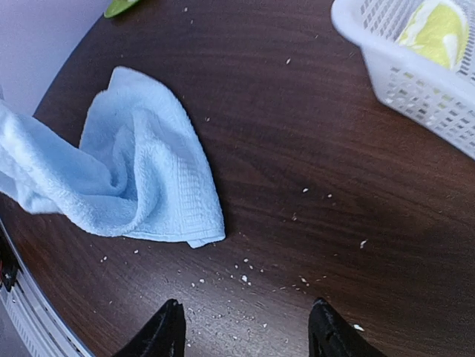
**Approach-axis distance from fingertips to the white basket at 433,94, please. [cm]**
In the pointing direction, the distance still to close between the jaws and the white basket at 433,94 is 8.0 centimetres.

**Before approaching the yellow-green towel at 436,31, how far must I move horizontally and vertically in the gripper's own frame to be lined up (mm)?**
In the gripper's frame, pointing the fingers straight at the yellow-green towel at 436,31 calls for a shift of 165 millimetres right and 143 millimetres up.

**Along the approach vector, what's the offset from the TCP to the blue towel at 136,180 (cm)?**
Ignoring sideways offset, the blue towel at 136,180 is ahead of the fingertips along the gripper's axis by 15.2 centimetres.

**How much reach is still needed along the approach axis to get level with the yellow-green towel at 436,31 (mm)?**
Along the gripper's pointing direction, the yellow-green towel at 436,31 lies ahead of the fingertips by 121 millimetres.

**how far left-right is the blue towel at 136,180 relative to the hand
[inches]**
Laterally, the blue towel at 136,180 lies away from the gripper tips by 4.2 inches left.

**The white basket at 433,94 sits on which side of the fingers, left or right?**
With the gripper as reference, the white basket at 433,94 sits to the right.

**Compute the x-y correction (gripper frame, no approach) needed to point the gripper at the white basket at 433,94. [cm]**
The in-plane displacement from the gripper axis to the white basket at 433,94 amounts to 12.9 centimetres right and 8.6 centimetres up.

